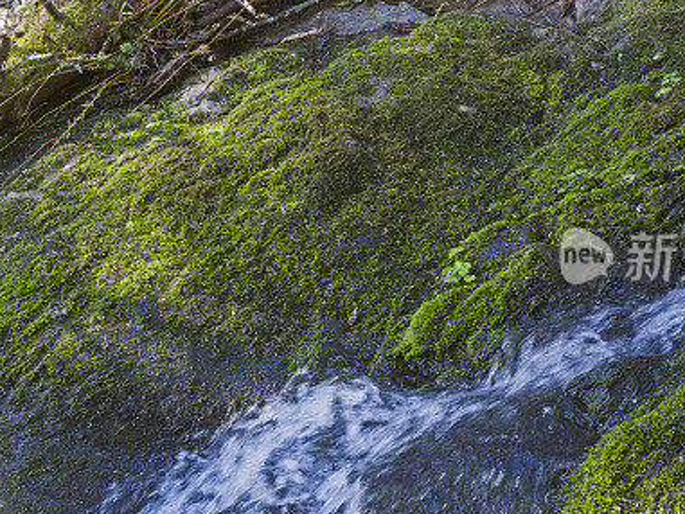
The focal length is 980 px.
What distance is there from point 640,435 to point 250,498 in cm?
121

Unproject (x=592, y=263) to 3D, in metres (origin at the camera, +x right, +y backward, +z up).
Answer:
(0.89, -3.63, -0.02)

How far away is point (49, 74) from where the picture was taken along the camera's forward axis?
16.1 ft

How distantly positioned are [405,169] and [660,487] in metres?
1.99

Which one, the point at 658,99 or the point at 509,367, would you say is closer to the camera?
the point at 509,367

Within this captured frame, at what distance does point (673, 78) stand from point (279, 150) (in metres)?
1.68

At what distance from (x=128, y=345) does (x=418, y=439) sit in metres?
1.22

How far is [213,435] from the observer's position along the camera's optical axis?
3.46 m

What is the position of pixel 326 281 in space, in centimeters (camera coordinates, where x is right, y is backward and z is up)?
(-7, -386, -10)

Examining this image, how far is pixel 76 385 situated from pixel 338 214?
1.27 m

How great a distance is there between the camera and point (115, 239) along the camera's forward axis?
4.10 m

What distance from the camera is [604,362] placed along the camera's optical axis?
311cm

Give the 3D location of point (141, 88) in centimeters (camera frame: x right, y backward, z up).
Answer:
(-105, -504, 88)

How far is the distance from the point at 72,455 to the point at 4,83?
2264mm

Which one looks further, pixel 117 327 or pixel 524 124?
pixel 524 124

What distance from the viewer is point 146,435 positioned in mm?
3475

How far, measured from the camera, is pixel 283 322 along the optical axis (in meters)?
3.76

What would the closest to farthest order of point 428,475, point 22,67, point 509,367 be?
point 428,475, point 509,367, point 22,67

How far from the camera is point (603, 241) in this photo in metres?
3.68

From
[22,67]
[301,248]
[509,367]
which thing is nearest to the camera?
[509,367]

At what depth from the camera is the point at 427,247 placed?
392 centimetres

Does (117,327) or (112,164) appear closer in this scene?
(117,327)

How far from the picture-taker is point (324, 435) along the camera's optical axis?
3314 millimetres
